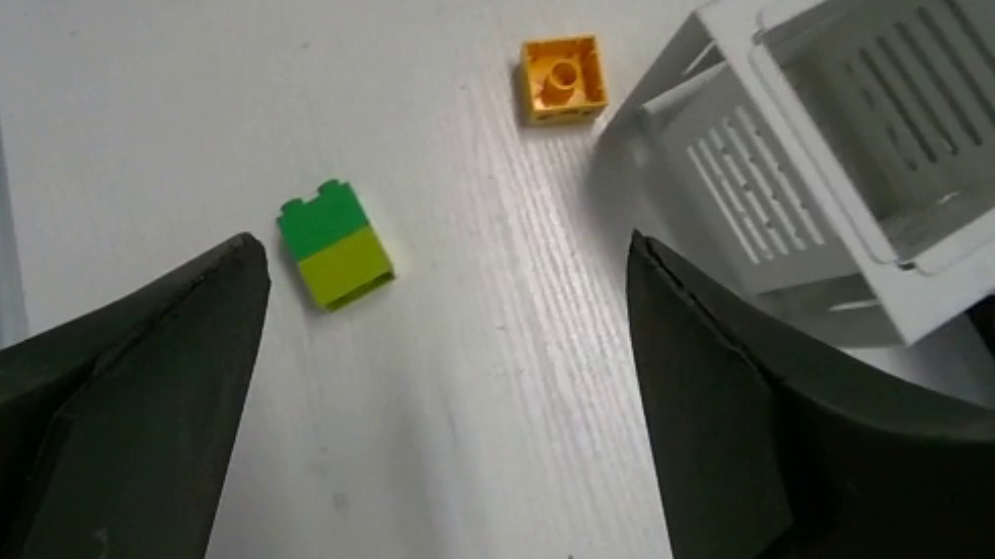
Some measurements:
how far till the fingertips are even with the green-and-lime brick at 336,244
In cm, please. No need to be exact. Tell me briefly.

Roughly 9 centimeters.

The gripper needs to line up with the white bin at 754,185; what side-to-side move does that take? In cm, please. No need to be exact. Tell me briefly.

Should be 10 centimeters to the right.

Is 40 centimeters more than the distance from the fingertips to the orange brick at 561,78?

yes

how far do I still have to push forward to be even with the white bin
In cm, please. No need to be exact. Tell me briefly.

Close to 8 centimeters.

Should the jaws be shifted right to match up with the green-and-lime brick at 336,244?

no

